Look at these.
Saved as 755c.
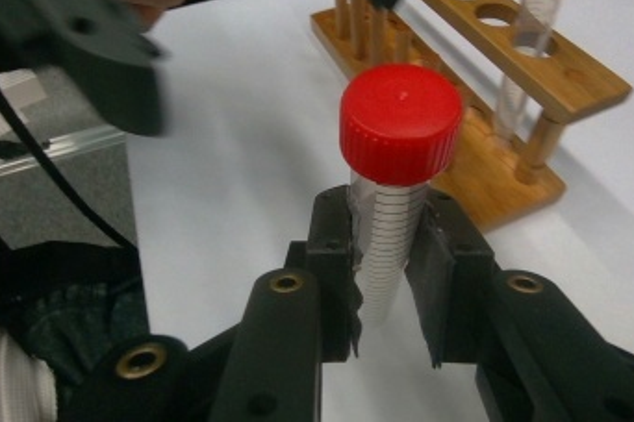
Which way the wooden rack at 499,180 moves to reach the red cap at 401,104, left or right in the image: left.
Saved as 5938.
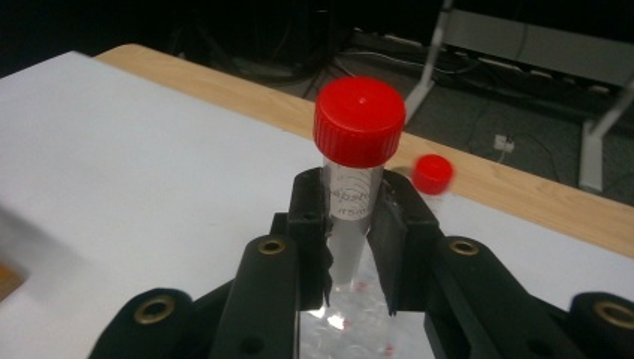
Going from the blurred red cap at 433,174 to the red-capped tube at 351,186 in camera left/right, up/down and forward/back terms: 50 mm to the left, 4 mm down and 88 mm back.
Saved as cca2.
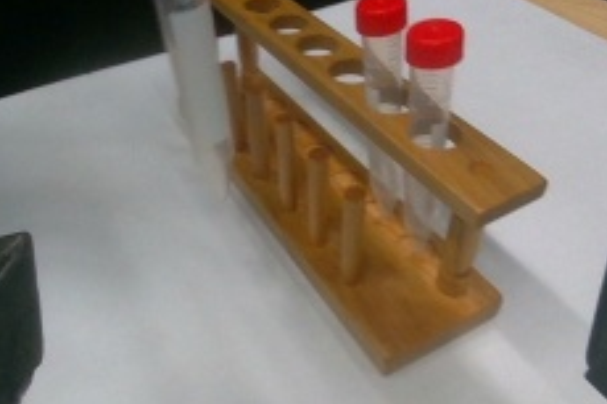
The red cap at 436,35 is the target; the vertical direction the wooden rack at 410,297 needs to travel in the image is up.
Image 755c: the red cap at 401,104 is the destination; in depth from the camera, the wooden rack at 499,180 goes closer
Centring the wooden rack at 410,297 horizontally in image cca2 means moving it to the left.
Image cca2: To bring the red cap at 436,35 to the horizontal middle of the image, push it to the left.
